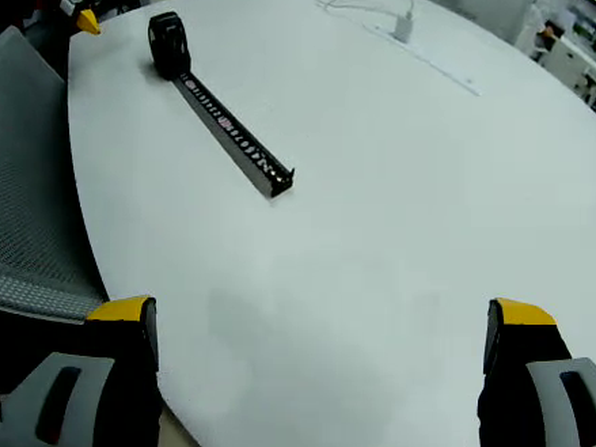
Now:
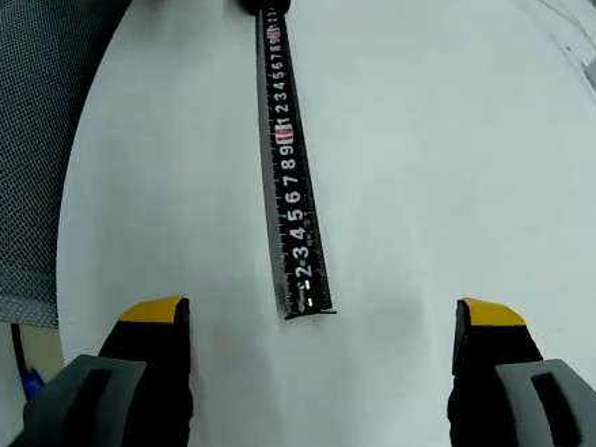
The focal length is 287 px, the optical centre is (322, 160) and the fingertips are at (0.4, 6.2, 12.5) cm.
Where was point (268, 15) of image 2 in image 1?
[180, 78]
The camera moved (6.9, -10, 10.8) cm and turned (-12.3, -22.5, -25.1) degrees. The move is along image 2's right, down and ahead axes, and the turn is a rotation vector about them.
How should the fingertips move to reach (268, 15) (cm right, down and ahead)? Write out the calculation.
In image 1: (180, 78)
Lens distortion: too large to triangulate
Depth by eye ≈ 22.2 cm
Right of the camera ≈ -4.7 cm
Down from the camera ≈ -12.5 cm
From the fingertips = (right, down, depth) - fingertips = (-4.7, -12.5, 22.2) - (0.4, 6.2, 12.5) = (-5.1, -18.7, 9.7) cm
Between the fingers? no
